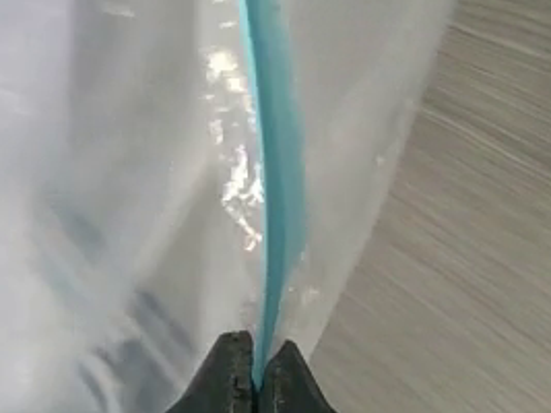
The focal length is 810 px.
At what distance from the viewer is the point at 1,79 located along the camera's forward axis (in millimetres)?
684

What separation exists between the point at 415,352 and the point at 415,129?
98 mm

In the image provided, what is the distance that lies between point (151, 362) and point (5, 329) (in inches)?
10.97

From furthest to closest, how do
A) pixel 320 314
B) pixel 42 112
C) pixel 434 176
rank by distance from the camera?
pixel 42 112
pixel 320 314
pixel 434 176

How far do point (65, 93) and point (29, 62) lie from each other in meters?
0.04

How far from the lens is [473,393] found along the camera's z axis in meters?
0.33

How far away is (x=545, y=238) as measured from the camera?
11.32 inches

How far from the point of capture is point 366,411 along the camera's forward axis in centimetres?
39.0

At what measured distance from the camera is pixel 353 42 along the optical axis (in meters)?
0.35

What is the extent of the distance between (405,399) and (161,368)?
267mm

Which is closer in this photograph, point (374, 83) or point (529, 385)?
point (529, 385)

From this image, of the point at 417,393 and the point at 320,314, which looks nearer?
the point at 417,393

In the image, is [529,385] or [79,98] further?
[79,98]

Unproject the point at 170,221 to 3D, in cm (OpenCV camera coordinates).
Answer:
(-7.1, 1.1, 54.9)

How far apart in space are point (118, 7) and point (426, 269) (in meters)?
0.32

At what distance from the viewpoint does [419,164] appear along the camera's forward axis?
0.33 m

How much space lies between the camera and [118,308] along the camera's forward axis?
63.3 centimetres

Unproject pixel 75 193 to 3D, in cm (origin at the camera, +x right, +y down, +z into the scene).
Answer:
(-16.7, -1.0, 67.6)

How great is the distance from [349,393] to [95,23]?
1.117 ft

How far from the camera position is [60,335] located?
0.76 meters

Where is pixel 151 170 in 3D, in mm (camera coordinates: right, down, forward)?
(-85, -24, 558)

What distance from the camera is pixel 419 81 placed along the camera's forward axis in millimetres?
327

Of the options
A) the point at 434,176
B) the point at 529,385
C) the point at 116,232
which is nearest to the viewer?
the point at 529,385
